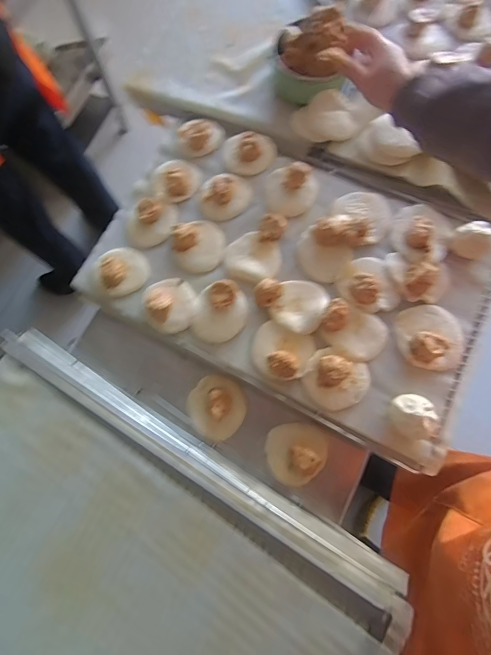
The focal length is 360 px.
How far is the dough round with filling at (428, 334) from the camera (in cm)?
51.2
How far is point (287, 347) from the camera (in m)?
0.509
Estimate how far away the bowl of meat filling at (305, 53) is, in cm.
63.5
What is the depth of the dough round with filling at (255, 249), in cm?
58.4
